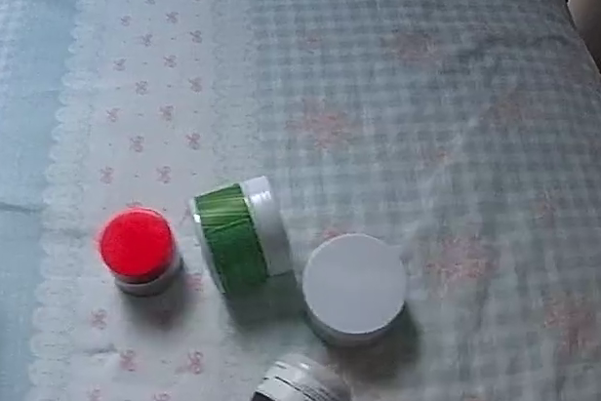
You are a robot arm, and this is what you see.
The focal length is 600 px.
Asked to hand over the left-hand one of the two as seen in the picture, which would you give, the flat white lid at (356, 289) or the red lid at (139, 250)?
the red lid
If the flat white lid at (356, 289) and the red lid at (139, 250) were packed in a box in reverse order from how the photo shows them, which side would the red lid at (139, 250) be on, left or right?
right
